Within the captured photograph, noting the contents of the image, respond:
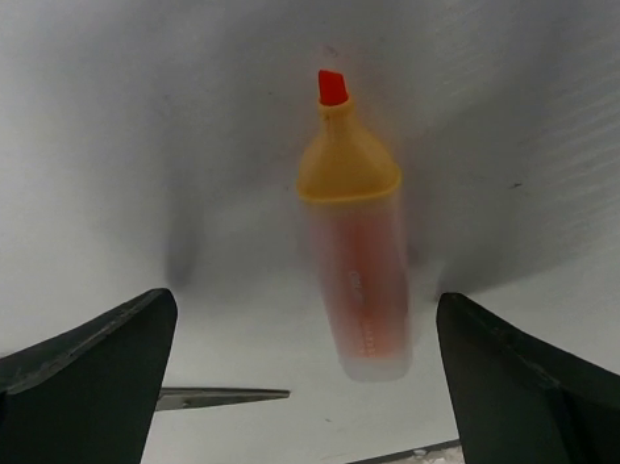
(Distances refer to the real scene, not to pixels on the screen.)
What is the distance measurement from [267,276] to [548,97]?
0.084 m

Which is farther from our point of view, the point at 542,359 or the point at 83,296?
the point at 83,296

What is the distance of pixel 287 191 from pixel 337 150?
0.83 inches

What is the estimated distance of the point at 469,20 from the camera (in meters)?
0.093

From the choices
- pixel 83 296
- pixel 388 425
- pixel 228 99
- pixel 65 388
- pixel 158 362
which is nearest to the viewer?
pixel 65 388

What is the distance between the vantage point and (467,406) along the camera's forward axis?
0.114 m

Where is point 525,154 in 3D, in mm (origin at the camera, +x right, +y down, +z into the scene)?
(48, -17, 113)

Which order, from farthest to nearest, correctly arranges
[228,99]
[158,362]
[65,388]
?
[158,362] → [228,99] → [65,388]

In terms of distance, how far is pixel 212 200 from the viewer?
12.7cm

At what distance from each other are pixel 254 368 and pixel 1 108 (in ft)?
0.369

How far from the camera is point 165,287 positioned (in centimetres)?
15.1

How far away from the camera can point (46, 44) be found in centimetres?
10.1

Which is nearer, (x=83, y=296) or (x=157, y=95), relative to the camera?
(x=157, y=95)

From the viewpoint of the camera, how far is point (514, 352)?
93 mm

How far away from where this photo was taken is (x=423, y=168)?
117 millimetres

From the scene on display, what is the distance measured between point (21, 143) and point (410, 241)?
3.75 inches

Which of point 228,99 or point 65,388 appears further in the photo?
point 228,99

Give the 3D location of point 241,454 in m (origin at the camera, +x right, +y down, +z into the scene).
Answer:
(-0.031, 0.102, 0.235)

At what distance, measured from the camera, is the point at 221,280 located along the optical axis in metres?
0.148

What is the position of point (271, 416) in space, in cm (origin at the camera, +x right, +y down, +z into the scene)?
(-1.5, 7.4, 20.7)

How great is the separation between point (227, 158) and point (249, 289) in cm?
4.7

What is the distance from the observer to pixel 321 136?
0.108 m

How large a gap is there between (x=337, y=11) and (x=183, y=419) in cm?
17.8
